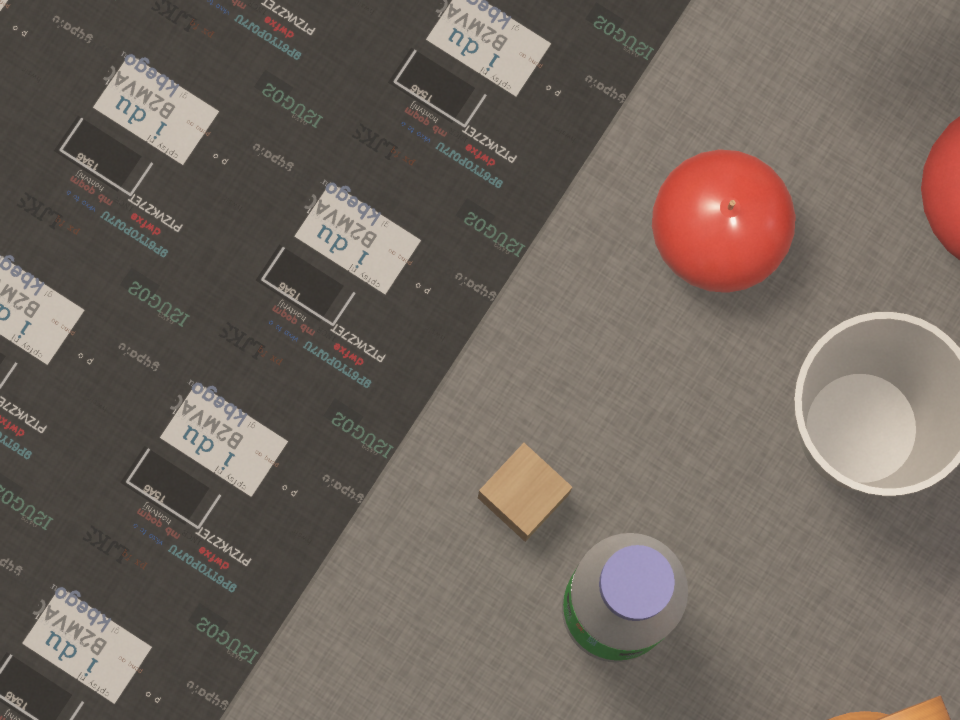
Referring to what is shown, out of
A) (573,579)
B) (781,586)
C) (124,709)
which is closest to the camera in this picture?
(573,579)

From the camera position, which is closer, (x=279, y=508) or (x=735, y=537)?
(x=735, y=537)

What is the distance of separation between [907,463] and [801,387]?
0.094 meters

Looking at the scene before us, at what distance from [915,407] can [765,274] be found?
94mm

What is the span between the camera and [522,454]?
140.5 cm

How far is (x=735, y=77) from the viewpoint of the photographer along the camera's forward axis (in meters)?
1.465

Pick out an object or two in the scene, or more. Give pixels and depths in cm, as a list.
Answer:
- cup (881, 404): 143.9 cm
- bottle (624, 597): 129.1 cm

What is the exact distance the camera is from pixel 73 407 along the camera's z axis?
216.5 centimetres

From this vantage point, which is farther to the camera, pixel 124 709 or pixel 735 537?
pixel 124 709

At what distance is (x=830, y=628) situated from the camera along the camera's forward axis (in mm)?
1426

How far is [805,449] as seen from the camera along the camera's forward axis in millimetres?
1388

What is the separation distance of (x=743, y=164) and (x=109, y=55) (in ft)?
2.923

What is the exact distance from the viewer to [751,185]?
1399 millimetres

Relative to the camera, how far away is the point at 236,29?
2.209 meters

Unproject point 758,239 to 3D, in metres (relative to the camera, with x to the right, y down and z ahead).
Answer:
(0.123, -0.053, 1.398)

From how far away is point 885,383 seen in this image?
1.440 meters

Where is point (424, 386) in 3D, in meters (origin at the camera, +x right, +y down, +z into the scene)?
(-0.038, 0.018, 2.173)

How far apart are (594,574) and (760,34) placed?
29.6 centimetres
